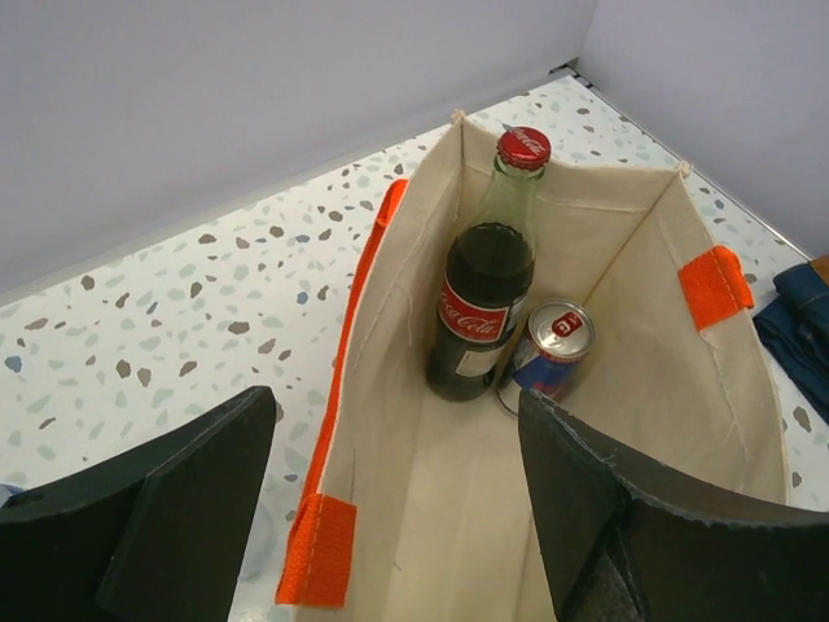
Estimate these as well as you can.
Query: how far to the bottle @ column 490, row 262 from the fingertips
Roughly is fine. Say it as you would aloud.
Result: One hundred ninety millimetres.
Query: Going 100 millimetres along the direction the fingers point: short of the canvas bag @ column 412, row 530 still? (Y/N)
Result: N.
